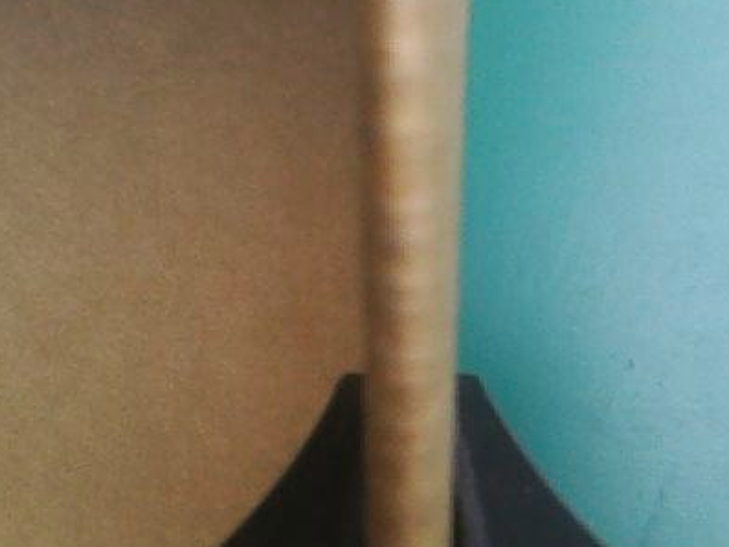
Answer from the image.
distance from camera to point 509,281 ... 0.302 m
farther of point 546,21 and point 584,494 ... point 546,21
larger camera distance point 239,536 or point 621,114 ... point 621,114
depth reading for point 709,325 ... 0.281 m
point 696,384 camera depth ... 0.278 m
